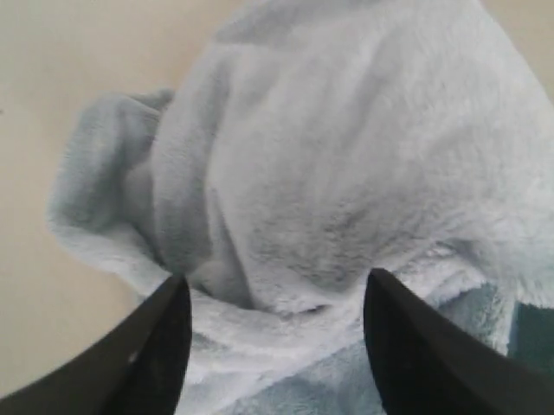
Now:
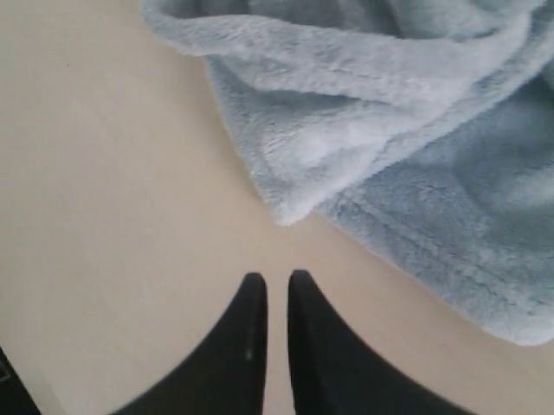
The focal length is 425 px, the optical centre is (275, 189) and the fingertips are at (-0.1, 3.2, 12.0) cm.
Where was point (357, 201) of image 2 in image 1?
[251, 413]
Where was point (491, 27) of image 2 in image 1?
[317, 304]
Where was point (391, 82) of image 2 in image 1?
[232, 344]
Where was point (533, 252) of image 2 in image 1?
out of view
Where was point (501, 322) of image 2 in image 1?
out of view
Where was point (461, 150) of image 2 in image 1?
[348, 372]
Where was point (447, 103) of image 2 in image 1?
[296, 358]
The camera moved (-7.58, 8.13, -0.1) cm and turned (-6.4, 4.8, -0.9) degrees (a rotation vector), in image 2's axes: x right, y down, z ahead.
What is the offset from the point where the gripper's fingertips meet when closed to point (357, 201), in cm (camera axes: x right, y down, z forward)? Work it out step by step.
Match in image 1: (251, 413)
Lens distortion: small
Corrected for the turn = (251, 413) rotated by (6.4, -4.8, 0.9) degrees = (214, 356)
Disparity in y = 356 - 201 = 155 px
Pixels from centre = 356 - 189 = 167 px
Depth = (focal length · move down - pixels from centre · move ahead) / disparity = (425 · 8.13 - 167 · (-0.1)) / 155 = (3455.25 - (-16.7)) / 155 = 3471.95 / 155 = 22.4 cm
Right of the camera = (x - centre x) · depth / focal length = (357 - 275) · 22.4 / 425 = 4.3 cm
Down from the camera = (y - centre y) · depth / focal length = (201 - 189) · 22.4 / 425 = 0.6 cm
From the fingertips = (right, down, depth) - fingertips = (4.3, 0.6, 22.4) - (-0.1, 3.2, 12.0) = (4.4, -2.6, 10.4) cm
Between the fingers? no
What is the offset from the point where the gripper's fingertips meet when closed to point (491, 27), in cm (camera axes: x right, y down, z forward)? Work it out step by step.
Match in image 1: (317, 304)
Lens distortion: small
Corrected for the turn = (317, 304) rotated by (6.4, -4.8, 0.9) degrees = (279, 254)
Disparity in y = 254 - 27 = 227 px
Pixels from centre = 254 - 189 = 65 px
Depth = (focal length · move down - pixels from centre · move ahead) / disparity = (425 · 8.13 - 65 · (-0.1)) / 227 = (3455.25 - (-6.5)) / 227 = 3461.75 / 227 = 15.2 cm
Right of the camera = (x - centre x) · depth / focal length = (491 - 275) · 15.2 / 425 = 7.7 cm
Down from the camera = (y - centre y) · depth / focal length = (27 - 189) · 15.2 / 425 = -5.8 cm
From the fingertips = (right, down, depth) - fingertips = (7.7, -5.8, 15.2) - (-0.1, 3.2, 12.0) = (7.8, -9.0, 3.2) cm
Between the fingers? no
